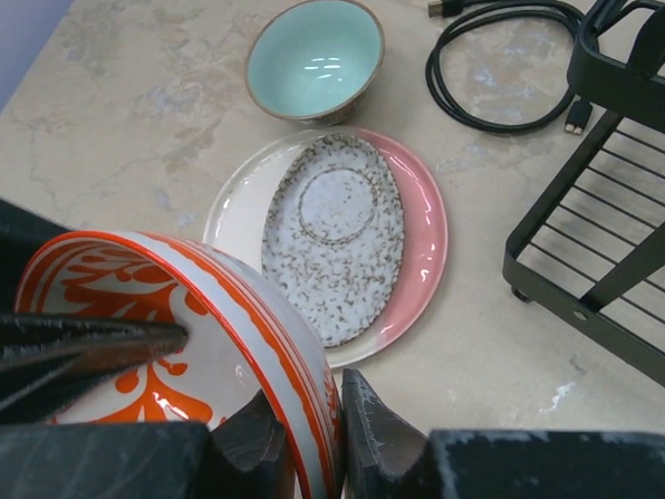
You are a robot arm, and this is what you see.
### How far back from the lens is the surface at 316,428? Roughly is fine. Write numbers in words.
Ten centimetres.

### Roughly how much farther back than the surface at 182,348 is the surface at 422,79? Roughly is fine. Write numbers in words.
Twenty-seven centimetres.

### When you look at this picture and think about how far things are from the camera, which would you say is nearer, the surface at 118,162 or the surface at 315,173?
The surface at 315,173.

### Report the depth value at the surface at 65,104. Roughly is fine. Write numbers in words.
Fifty-six centimetres.

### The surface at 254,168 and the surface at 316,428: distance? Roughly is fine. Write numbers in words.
Thirty-seven centimetres.

